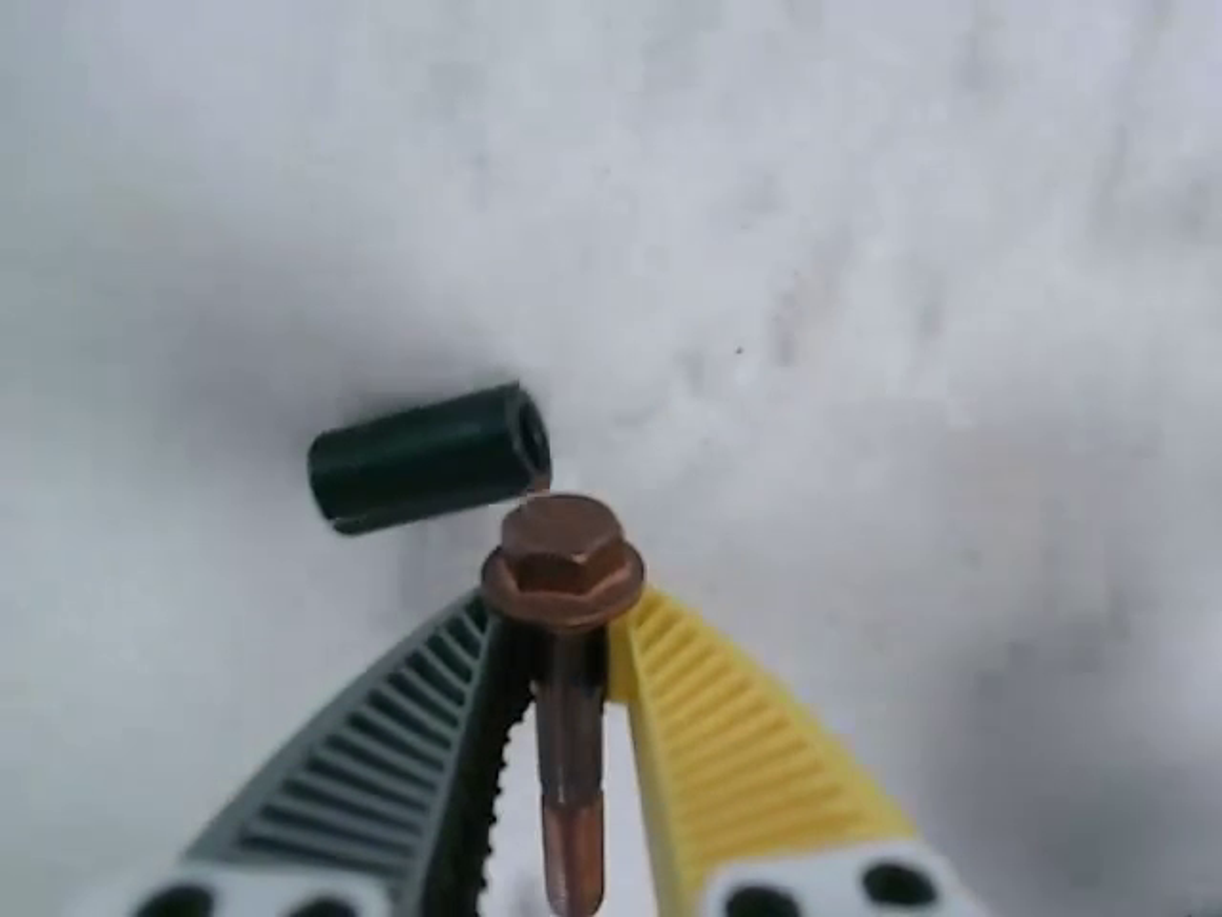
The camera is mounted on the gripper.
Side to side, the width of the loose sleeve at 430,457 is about 0.7 inches.
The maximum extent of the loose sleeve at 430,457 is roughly 1.5 inches.
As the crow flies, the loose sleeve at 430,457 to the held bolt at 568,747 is 1.9 inches.
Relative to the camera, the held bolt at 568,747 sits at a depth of 4.9 inches.
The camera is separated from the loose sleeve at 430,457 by 5.3 inches.
